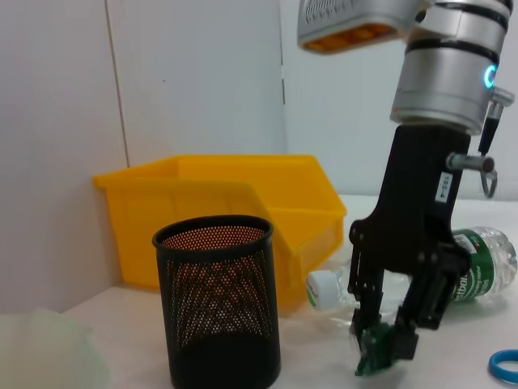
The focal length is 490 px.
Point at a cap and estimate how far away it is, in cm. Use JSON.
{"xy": [321, 289], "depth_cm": 37.8}
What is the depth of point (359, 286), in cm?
31.5
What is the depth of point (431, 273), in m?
0.275
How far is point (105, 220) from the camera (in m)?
0.510
